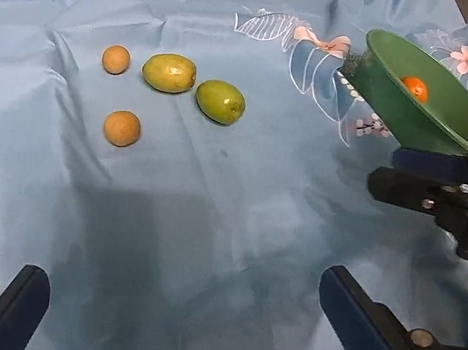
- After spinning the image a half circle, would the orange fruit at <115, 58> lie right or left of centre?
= right
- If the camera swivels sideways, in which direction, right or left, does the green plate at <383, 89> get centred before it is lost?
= right
